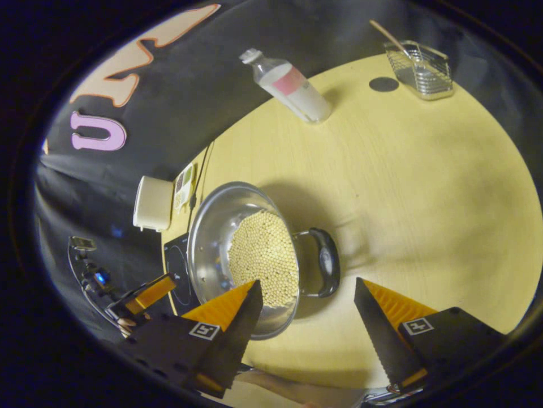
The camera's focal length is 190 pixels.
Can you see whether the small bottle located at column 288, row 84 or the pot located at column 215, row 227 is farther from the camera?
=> The pot.
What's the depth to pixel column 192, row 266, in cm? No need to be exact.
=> 33 cm.
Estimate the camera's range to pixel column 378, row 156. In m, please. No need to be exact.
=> 0.21 m.
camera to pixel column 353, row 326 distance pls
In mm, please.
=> 173 mm.
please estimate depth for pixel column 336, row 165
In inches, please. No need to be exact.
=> 10 in.
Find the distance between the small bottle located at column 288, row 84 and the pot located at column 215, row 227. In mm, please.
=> 309 mm.
